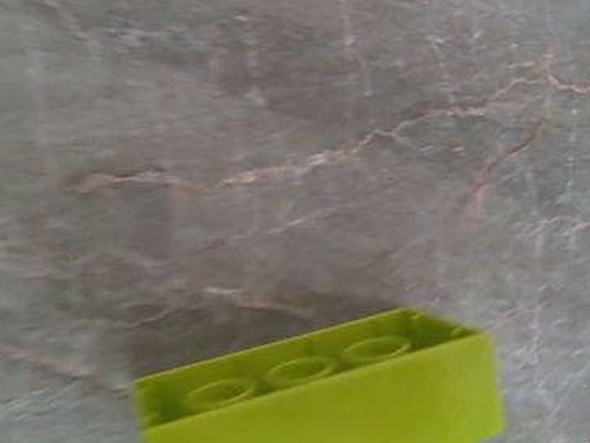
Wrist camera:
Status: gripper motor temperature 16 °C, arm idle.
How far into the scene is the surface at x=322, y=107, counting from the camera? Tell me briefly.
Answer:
Looks like 139 millimeters.
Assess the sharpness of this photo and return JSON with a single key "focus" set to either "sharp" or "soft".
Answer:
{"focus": "soft"}
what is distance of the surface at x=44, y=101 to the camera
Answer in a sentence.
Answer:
The depth is 122 millimeters.
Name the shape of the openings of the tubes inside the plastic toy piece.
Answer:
Round rings
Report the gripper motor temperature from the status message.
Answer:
16 °C
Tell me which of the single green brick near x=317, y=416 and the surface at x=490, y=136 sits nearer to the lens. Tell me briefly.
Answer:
Closer: the single green brick near x=317, y=416
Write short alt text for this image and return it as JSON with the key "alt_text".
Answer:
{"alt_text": "A lime green toy brick with its hollow underside showing, on a grey marbled surface with brownish veins."}
